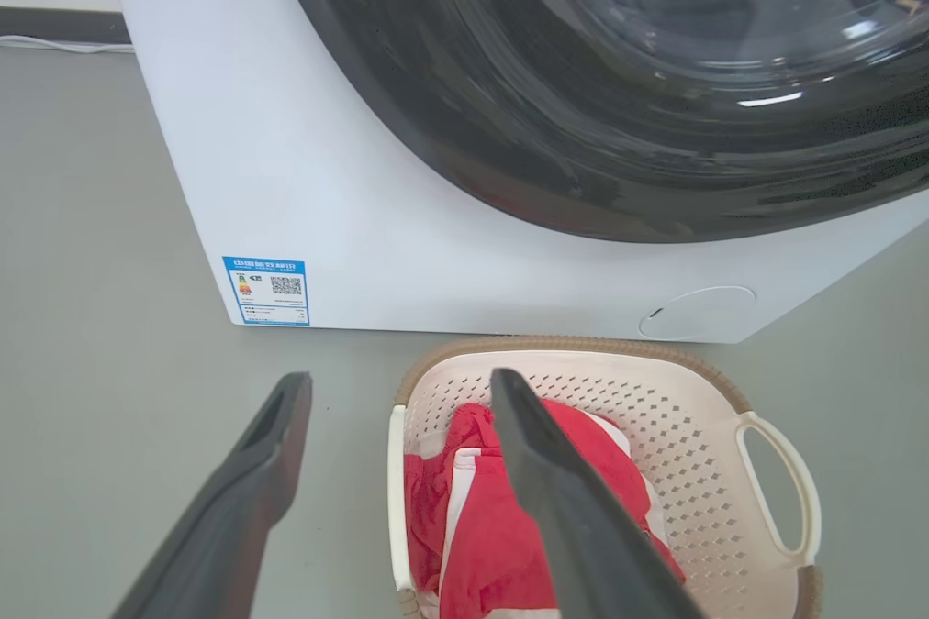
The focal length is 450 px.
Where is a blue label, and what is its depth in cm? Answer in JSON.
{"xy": [266, 289], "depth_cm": 42.9}
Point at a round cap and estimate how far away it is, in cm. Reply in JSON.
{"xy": [697, 312], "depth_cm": 48.7}
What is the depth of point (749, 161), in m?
0.27
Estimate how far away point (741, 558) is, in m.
0.35
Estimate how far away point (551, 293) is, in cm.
44.9
